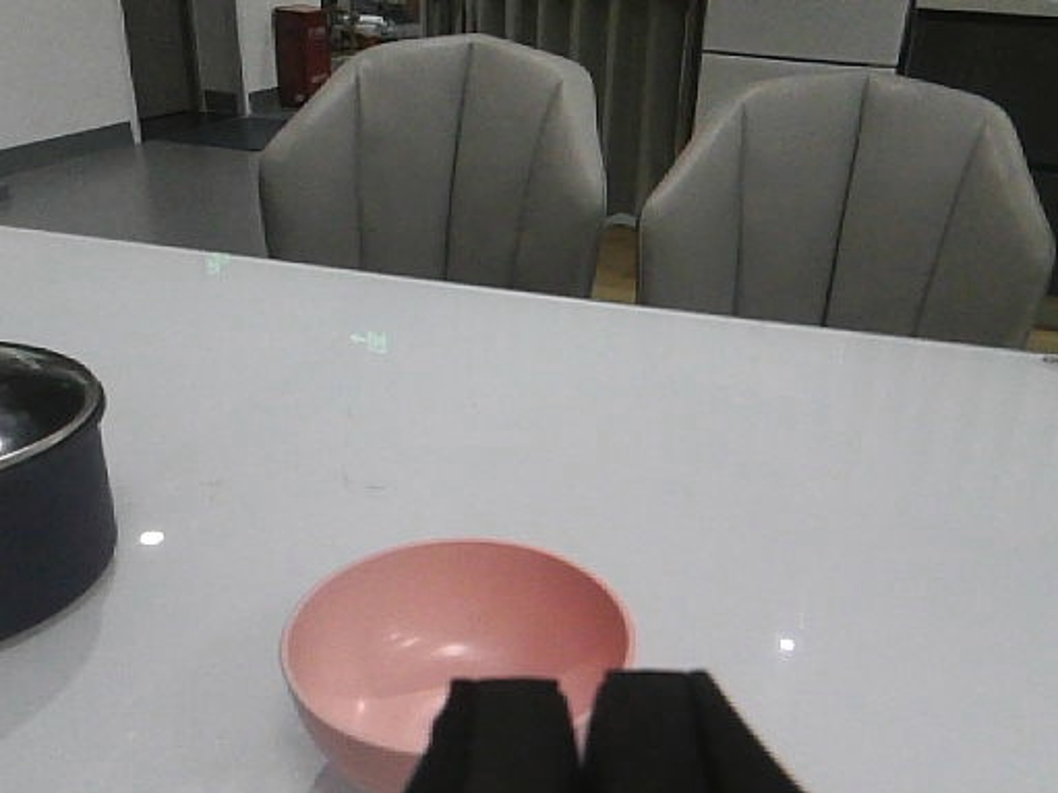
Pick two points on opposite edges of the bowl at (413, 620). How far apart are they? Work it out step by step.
Real size ~ 13.2 cm
Edge pixels: (298, 707), (611, 593)
Apparent size = sqrt((611 - 298)**2 + (707 - 593)**2) = 333 px
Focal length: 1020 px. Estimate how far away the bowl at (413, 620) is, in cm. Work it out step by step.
Distance = focal length * real size / apparent size = 1020 * 13.2 / 333 = 40.4 cm
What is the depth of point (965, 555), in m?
0.570
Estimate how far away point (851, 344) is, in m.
0.862
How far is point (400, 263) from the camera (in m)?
1.456
